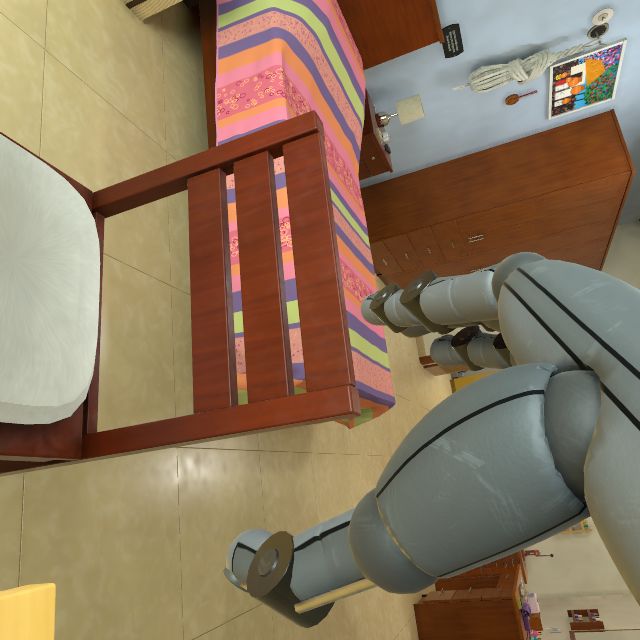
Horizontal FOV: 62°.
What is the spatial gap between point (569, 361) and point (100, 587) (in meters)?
1.624

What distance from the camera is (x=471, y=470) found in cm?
7.8

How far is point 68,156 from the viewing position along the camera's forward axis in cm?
165.3

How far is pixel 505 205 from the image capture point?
4.426 m

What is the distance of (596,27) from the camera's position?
345.9 centimetres

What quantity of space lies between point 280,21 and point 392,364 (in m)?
3.669

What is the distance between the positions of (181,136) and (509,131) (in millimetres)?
3118

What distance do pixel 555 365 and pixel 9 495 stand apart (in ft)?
4.672

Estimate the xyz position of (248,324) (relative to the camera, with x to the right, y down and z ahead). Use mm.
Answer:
(-105, 7, 775)

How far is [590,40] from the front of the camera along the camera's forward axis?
3.564m

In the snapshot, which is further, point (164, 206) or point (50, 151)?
point (164, 206)

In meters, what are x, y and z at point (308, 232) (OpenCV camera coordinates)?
(-0.017, -0.129, 0.781)

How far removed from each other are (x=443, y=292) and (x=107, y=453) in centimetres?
77.5

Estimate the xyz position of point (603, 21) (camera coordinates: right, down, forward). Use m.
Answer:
(1.821, -1.917, 3.403)

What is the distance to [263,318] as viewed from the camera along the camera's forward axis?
30.26 inches

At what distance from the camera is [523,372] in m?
0.080

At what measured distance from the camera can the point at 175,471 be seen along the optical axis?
70.95 inches

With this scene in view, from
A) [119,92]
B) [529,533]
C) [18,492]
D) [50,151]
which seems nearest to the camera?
[529,533]

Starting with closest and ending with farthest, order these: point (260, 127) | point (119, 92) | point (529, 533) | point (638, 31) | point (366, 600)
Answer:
point (529, 533), point (119, 92), point (260, 127), point (366, 600), point (638, 31)

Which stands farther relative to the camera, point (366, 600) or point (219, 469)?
point (366, 600)

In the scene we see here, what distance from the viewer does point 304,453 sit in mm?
2845

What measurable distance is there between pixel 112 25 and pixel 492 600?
4319mm

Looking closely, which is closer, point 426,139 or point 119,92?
point 119,92
